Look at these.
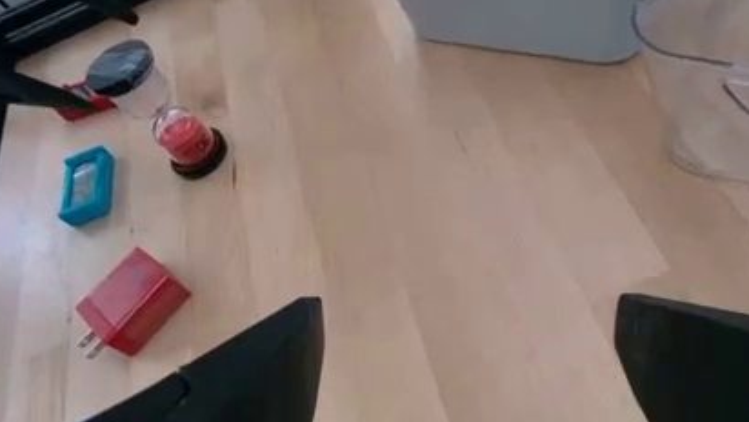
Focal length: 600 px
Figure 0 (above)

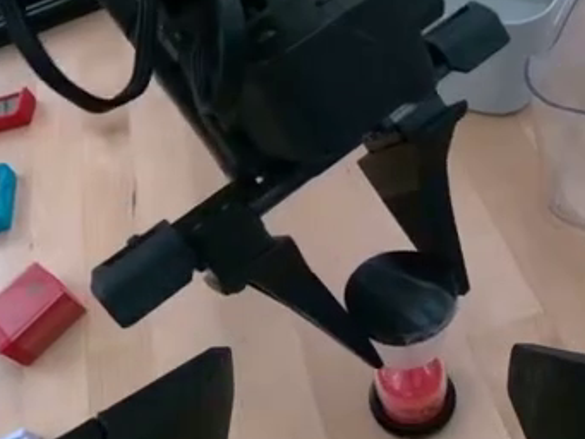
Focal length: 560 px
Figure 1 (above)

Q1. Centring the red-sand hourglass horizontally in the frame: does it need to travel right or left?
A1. Left.

